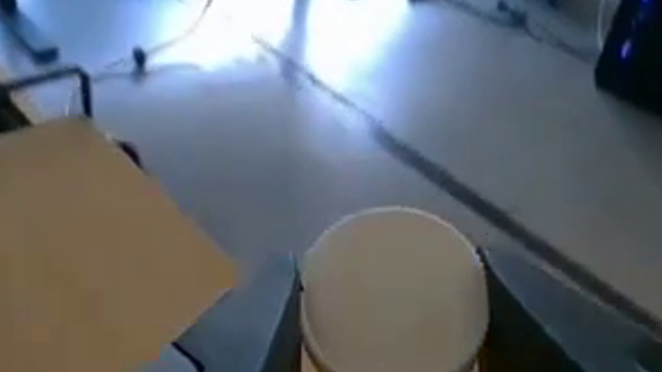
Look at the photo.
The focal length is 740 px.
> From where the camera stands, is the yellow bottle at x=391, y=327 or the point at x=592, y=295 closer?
the yellow bottle at x=391, y=327
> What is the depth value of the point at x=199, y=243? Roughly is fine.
approx. 382 mm
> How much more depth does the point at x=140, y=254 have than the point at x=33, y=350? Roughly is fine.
approx. 53 mm
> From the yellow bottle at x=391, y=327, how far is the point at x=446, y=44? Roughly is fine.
approx. 2842 mm
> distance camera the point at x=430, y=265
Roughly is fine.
approx. 98 mm
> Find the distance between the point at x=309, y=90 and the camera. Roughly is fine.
approx. 2475 mm
